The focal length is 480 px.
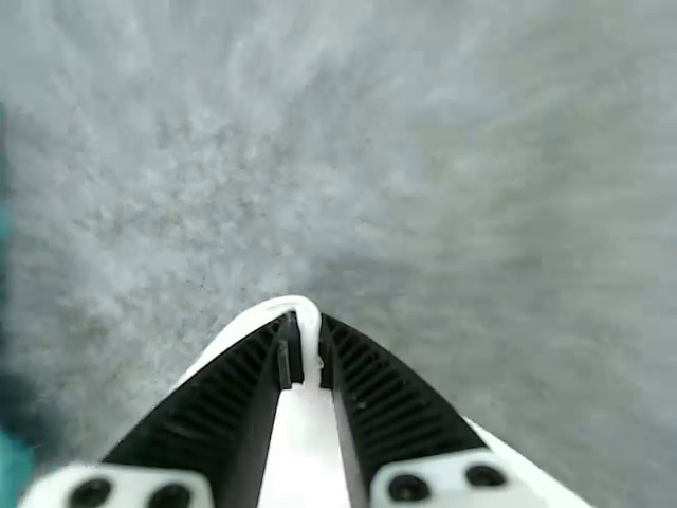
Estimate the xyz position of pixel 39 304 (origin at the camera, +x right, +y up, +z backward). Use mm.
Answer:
(-91, -18, -154)

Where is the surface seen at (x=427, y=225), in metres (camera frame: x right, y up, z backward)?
(0.035, 0.008, -0.165)

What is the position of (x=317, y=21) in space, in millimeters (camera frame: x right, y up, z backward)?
(-2, 67, -143)

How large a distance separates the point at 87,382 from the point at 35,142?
3.11 inches

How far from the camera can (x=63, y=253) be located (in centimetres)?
15.1

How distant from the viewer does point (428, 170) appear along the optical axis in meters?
0.160

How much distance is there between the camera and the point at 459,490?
2.82 inches

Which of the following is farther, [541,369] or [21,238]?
[541,369]

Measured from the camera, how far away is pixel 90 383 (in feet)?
0.534

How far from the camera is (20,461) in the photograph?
0.531 ft

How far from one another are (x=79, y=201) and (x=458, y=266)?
4.95 inches

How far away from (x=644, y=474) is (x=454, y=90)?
180 millimetres

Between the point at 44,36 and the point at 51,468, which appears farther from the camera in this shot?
the point at 51,468

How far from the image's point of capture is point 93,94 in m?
0.141

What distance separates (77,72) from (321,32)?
7.1 cm

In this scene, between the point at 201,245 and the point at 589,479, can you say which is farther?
the point at 589,479

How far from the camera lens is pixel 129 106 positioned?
0.143 m

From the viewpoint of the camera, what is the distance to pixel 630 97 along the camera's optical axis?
16.2cm

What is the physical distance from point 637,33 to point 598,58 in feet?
0.050

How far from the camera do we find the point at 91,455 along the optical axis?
168 mm

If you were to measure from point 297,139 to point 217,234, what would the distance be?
40 mm
